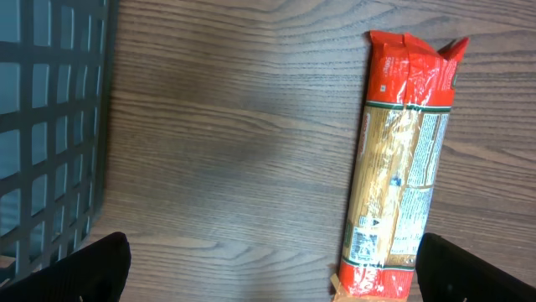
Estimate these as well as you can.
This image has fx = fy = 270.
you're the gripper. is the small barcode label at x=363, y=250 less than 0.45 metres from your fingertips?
yes
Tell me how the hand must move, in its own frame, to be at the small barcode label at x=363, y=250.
0.105 metres right / 0.158 metres down / 0.151 metres forward
